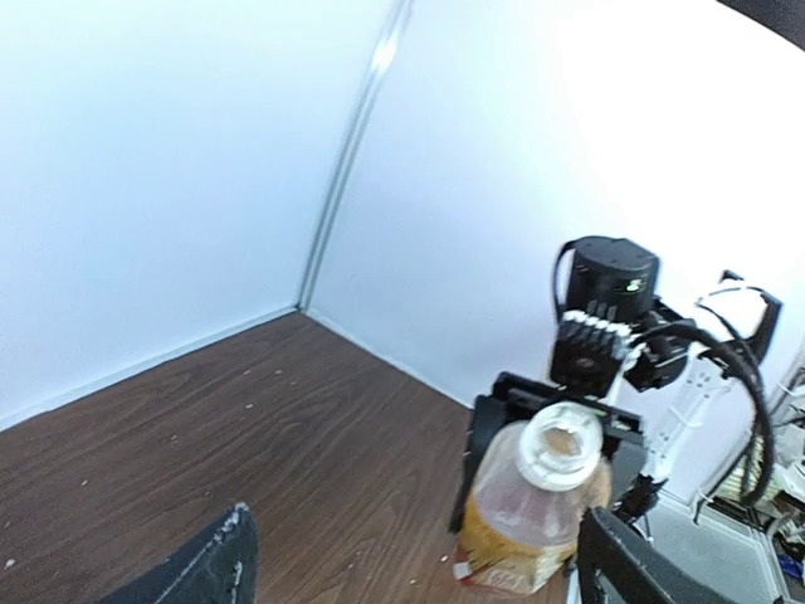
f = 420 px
1. Counting everything to the gripper's left as seen by the camera, is the bottle near (544, 472) one of the things counted?
no
2. Which direction, left or right, do you sweep the bottle near (544, 472) to get it closer to the gripper, as the camera sees it?
left
3. The white cap near (562, 437) should sit in the middle of the final image. Trimming is not allowed, only adding canvas: which side, left or right?
right
